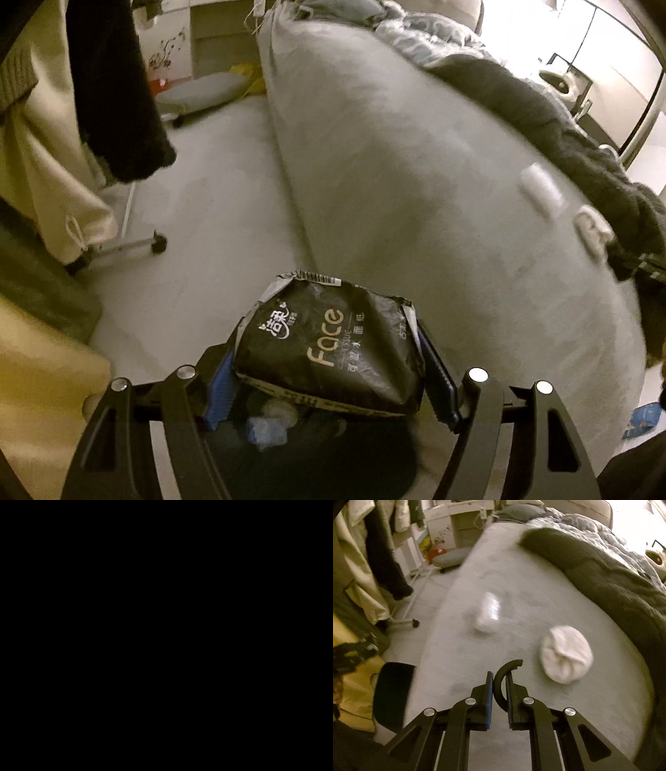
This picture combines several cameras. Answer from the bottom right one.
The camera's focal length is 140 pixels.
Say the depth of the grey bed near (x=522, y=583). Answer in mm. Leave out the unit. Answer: 269
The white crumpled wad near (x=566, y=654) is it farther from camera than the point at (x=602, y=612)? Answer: No
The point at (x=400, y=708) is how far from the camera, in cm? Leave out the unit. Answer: 29.0
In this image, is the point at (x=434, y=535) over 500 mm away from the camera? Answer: Yes
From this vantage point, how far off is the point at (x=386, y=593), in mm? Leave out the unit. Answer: 539
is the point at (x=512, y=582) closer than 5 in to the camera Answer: No
